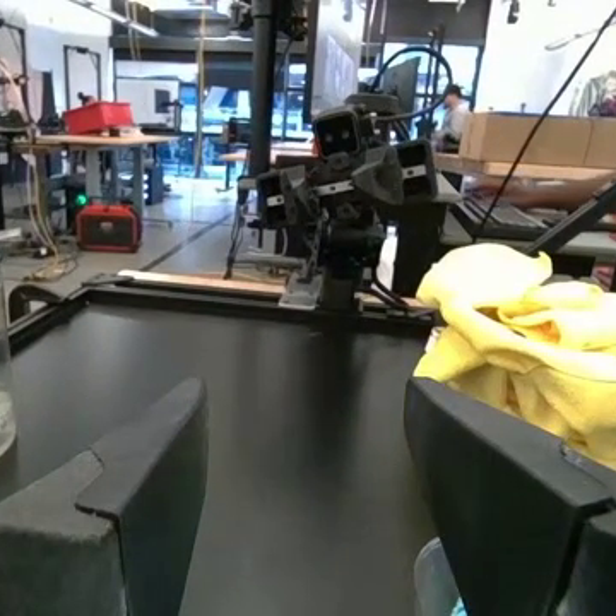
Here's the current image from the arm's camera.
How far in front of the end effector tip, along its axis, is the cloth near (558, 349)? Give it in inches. 10.2
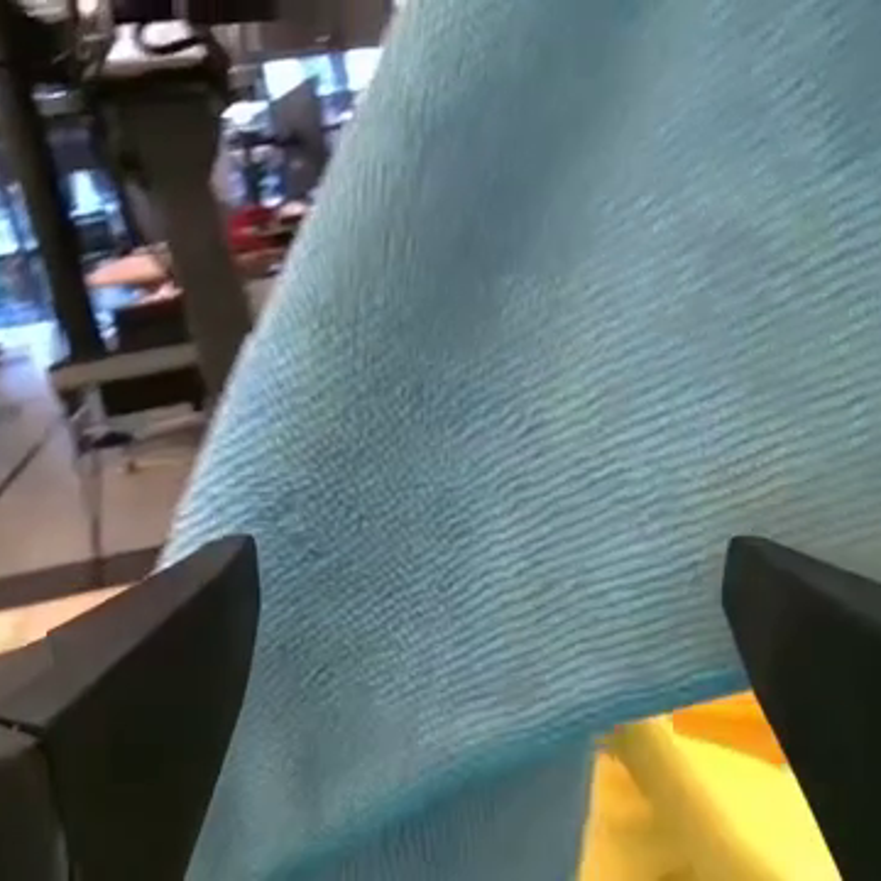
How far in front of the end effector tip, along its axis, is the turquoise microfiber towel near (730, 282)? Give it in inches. 0.8
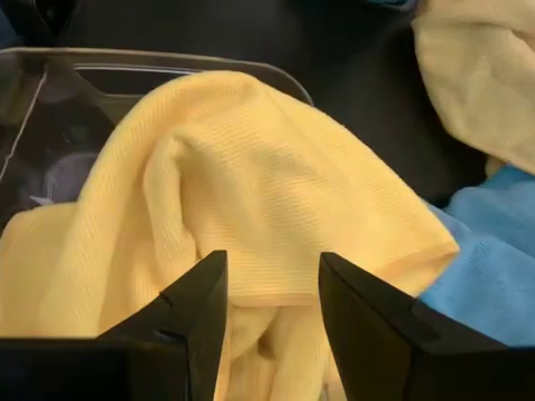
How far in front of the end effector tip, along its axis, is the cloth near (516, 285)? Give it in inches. 3.7
